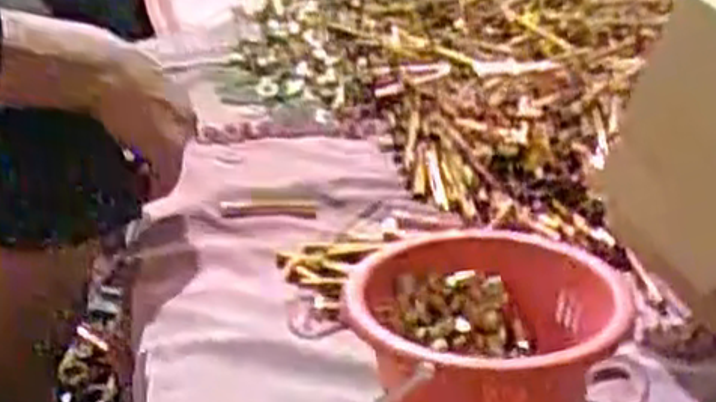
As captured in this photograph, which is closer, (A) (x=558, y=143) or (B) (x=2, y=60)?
(B) (x=2, y=60)

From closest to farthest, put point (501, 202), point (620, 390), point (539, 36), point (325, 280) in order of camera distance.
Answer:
point (620, 390) < point (325, 280) < point (501, 202) < point (539, 36)

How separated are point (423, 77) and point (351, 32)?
0.310ft

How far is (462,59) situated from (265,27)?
0.251 meters

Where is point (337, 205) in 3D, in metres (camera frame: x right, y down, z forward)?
(-0.018, 0.004, 1.010)

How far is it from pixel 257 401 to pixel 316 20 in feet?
1.909

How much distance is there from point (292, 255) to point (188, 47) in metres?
0.490

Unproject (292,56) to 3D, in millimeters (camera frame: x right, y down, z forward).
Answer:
(-73, -161, 1252)

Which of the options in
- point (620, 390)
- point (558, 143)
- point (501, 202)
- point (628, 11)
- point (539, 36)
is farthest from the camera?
point (628, 11)

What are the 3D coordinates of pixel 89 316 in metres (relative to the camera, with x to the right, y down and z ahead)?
(-0.240, 0.104, 1.013)

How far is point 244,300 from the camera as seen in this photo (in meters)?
0.867

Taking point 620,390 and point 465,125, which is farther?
point 465,125

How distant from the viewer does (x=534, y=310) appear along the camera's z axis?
2.502 feet

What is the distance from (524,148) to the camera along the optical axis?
1011 mm

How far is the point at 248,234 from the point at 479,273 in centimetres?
25.7

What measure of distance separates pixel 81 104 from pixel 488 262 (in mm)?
333

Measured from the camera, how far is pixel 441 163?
1036 mm

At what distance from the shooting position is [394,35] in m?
1.218

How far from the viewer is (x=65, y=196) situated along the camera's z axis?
36.27 inches

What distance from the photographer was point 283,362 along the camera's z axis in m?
0.802

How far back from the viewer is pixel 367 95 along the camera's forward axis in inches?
46.27

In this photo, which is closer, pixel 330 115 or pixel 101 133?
pixel 101 133

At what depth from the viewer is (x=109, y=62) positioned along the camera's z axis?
838mm
